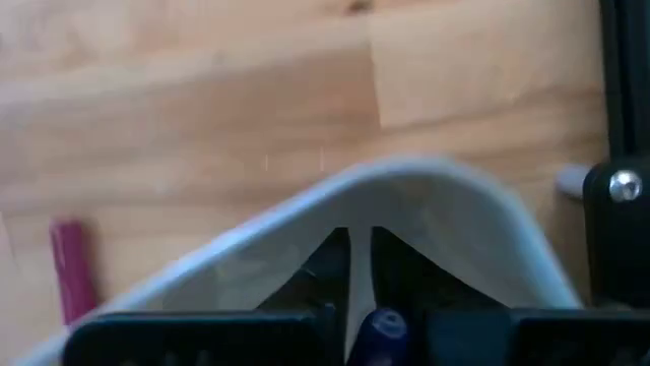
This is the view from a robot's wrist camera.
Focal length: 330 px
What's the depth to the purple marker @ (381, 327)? Depth: 2.6 inches.
